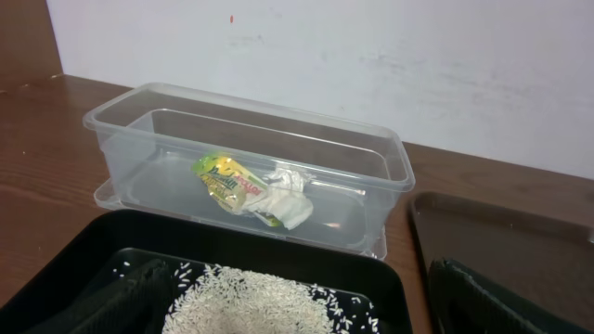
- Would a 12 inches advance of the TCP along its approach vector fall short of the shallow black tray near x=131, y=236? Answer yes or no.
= No
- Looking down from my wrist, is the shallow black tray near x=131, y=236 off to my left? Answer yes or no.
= Yes
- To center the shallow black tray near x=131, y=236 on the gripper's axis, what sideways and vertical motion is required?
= 6.2 inches left; 4.3 inches down
